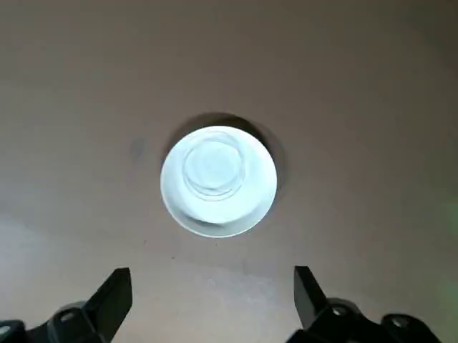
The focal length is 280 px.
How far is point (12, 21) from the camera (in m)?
0.386
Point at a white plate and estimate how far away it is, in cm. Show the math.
Location: (218, 174)
Opposite edges: (161, 181), (276, 181)
Apparent span = 276 - 161 = 115 px
True span ≈ 18.4 cm
Distance from the camera = focal length × true span / apparent span = 280 × 18.4 / 115 = 44.8 cm
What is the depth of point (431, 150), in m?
0.459
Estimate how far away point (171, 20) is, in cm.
39.5
